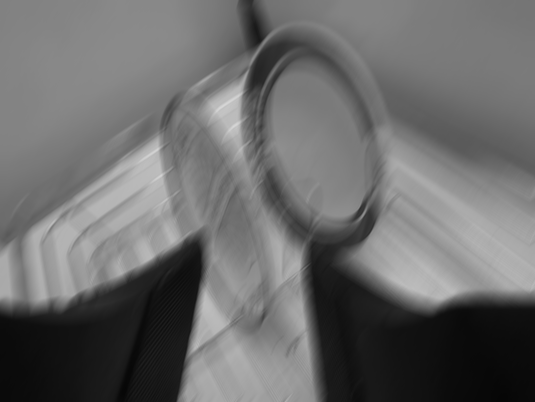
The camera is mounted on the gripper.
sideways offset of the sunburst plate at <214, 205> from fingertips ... 0.038 meters to the left.
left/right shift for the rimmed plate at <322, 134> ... 0.047 meters to the right.
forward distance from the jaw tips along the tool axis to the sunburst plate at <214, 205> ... 0.089 meters.
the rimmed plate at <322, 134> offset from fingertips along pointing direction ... 0.117 meters.
